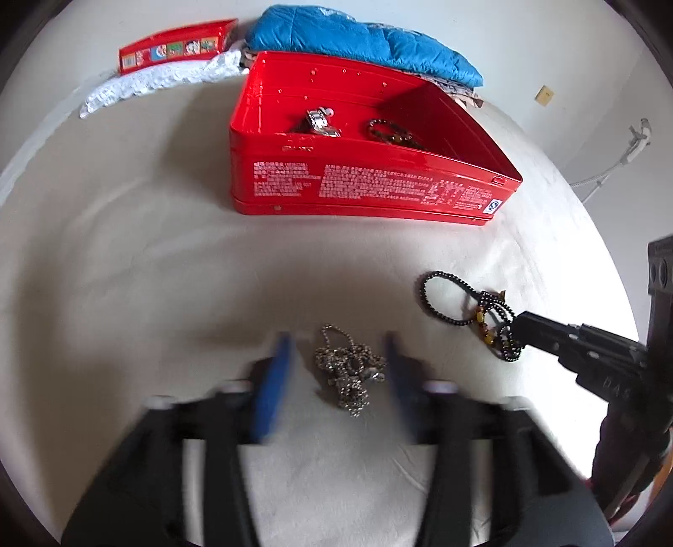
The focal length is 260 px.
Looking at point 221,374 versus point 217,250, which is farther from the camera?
point 217,250

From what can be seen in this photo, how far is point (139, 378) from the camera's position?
0.345 feet

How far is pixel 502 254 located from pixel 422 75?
1.281 ft

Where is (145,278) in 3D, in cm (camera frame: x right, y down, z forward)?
(-12.4, 0.1, 13.3)

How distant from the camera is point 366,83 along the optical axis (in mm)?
284

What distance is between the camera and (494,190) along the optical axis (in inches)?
7.41

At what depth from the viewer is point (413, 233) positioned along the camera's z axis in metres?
0.20

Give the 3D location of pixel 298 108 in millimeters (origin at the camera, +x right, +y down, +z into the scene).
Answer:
(-49, -210, 271)

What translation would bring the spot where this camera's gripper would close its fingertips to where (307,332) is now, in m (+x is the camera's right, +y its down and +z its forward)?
(-0.017, -0.003, 0.014)

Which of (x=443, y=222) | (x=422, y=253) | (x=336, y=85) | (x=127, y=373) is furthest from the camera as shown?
(x=336, y=85)

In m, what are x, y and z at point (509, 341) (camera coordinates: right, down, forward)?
(0.136, 0.051, 0.168)

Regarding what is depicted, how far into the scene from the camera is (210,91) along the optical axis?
265 mm

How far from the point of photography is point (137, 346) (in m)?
0.11

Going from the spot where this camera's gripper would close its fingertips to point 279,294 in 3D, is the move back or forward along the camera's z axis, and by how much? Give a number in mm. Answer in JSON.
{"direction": "forward", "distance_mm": 21}

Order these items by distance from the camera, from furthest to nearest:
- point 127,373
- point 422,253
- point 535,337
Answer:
1. point 422,253
2. point 535,337
3. point 127,373

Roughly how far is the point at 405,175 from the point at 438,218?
0.07 m

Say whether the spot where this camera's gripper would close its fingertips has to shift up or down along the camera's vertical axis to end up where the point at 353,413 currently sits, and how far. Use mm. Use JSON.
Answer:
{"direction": "down", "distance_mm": 40}

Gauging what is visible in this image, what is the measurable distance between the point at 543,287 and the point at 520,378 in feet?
0.40

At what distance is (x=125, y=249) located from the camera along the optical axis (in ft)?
0.45

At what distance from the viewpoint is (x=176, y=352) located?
0.12 m

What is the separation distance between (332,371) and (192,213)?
0.476 feet

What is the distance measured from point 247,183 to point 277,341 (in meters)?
0.10

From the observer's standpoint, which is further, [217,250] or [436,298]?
[436,298]

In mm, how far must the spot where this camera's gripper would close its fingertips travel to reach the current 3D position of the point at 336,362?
15

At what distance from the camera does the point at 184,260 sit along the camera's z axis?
146 mm

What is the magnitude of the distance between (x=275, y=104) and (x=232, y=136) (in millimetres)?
204

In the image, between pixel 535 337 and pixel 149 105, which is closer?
pixel 535 337
